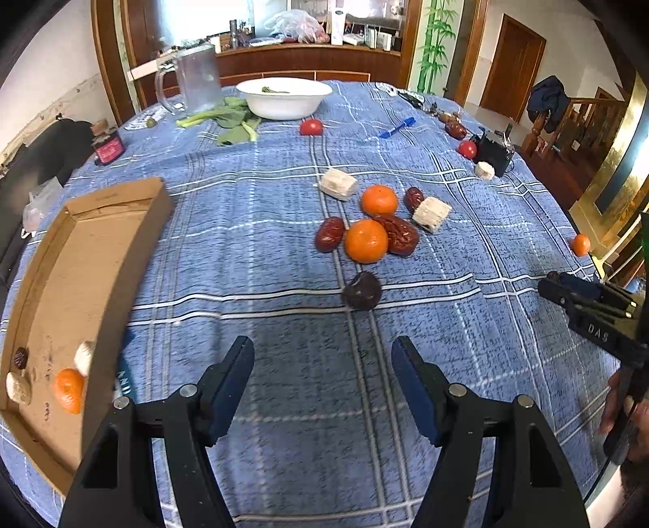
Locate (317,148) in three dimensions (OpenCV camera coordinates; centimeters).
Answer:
(-0.7, -15.5, 28.3)

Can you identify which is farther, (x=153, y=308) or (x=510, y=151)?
(x=510, y=151)

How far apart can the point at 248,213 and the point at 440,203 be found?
176 millimetres

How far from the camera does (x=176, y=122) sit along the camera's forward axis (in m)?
0.344

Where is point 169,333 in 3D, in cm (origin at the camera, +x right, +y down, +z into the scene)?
(-11.3, 4.4, 15.4)

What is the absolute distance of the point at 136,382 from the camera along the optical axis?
0.131 metres

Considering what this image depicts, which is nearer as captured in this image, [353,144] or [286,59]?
[353,144]

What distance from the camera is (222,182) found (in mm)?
245

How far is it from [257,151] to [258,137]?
4.2 centimetres

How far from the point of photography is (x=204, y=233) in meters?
0.206

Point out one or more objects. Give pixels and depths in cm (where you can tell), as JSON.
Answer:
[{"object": "clear jug", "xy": [197, 79]}, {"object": "cardboard tray", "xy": [93, 260]}, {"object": "dark round fruit", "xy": [361, 291], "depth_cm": 16.1}]

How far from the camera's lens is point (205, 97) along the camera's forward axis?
327mm

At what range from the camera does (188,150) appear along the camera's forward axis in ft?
0.934

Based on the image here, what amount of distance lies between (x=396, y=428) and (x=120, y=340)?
0.682ft

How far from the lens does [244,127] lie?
312 mm

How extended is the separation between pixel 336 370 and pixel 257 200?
6.66 inches

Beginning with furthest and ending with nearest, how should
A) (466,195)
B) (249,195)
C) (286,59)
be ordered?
(286,59) → (466,195) → (249,195)

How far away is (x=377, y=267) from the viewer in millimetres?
193
